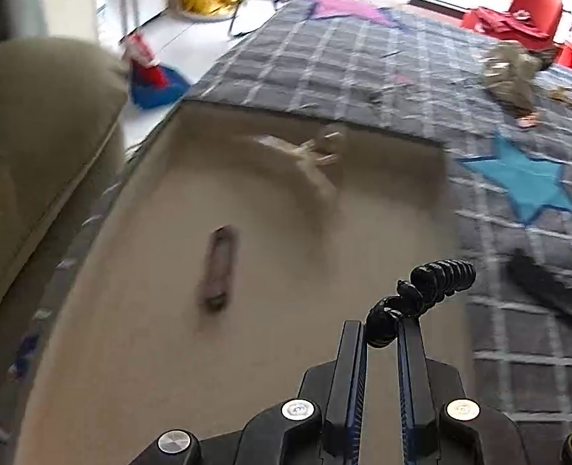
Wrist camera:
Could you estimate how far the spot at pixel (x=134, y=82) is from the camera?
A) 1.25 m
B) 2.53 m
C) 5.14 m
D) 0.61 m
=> A
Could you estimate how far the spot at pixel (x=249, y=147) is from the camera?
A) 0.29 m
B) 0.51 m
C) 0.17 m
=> A
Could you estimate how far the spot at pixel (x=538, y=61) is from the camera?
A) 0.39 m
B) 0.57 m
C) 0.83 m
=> A
